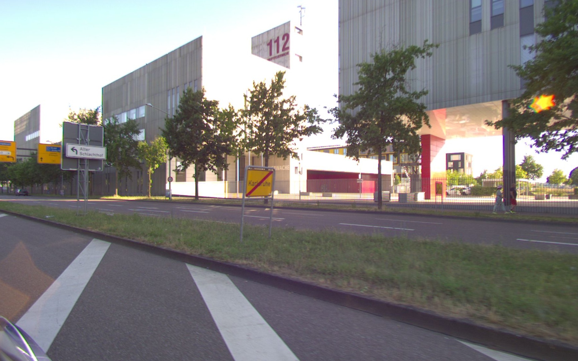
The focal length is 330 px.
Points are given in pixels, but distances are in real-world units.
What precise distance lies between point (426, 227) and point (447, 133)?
2678cm

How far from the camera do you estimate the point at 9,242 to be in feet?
29.5

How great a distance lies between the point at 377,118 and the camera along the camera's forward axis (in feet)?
63.4

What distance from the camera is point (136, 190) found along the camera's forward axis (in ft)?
190

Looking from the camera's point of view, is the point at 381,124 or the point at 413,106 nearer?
the point at 413,106

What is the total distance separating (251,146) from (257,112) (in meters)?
2.60

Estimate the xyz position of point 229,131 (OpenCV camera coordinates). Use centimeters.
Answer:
(-506, -403, 2818)

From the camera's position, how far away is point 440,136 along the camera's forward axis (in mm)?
37333

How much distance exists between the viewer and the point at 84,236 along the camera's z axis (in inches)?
385

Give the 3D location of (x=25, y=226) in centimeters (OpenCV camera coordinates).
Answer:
(-995, 169, 1256)

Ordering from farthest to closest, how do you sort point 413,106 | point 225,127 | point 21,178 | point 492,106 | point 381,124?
point 21,178 > point 225,127 > point 492,106 > point 381,124 > point 413,106

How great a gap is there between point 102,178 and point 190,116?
45.8m

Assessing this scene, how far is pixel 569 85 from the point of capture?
1451cm

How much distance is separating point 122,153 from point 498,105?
42.4 m

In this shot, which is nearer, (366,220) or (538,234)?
(538,234)

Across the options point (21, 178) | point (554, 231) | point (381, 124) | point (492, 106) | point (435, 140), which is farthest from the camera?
point (21, 178)

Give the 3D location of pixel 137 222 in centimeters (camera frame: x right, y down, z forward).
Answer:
(-545, 147, 1194)

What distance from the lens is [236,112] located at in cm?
2768

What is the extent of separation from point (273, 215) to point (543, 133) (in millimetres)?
12926

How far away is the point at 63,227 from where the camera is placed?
37.1 feet

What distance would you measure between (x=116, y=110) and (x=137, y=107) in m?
9.13

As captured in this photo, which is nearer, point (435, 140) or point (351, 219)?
point (351, 219)

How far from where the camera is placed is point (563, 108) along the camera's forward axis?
1488 cm
